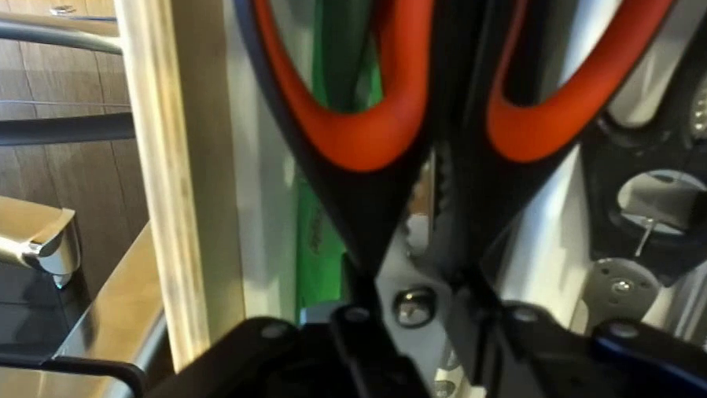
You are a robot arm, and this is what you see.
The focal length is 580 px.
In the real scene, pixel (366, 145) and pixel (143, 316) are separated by 0.151 m, point to point.
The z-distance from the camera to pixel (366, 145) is 0.131 m.
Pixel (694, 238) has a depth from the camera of 0.208 m.
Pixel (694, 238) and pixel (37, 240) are 0.245 m apart.
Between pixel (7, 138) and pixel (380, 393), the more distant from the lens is pixel (7, 138).
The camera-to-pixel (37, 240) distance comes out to 0.225 m.
